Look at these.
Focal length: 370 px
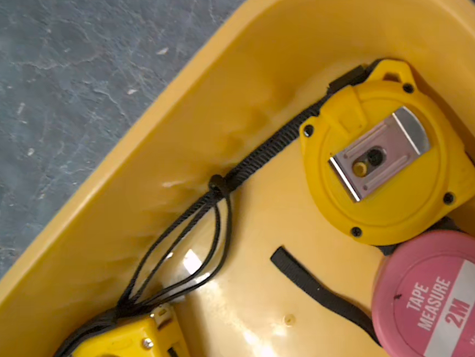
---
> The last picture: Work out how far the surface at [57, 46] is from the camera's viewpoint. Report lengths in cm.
The surface at [57, 46] sits about 22.3 cm away.
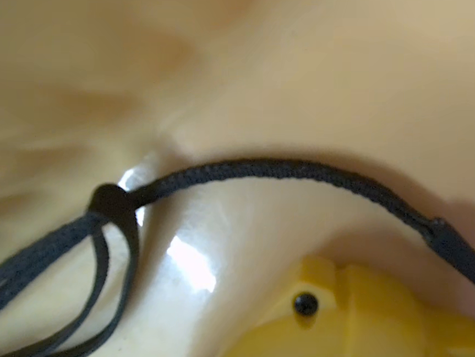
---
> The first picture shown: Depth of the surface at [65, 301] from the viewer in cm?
I'd estimate 18.1 cm.
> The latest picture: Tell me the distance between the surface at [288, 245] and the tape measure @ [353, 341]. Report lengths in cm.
About 3.1 cm.
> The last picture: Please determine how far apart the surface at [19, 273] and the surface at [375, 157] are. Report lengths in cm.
That's roughly 9.2 cm.
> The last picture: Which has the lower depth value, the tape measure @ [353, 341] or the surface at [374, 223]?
That's the tape measure @ [353, 341].
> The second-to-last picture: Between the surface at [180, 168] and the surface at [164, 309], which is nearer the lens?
The surface at [180, 168], by the look of it.
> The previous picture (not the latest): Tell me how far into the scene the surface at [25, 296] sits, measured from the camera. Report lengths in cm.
The depth is 15.7 cm.
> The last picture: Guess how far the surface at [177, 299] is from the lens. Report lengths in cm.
Roughly 10.0 cm from the viewpoint.
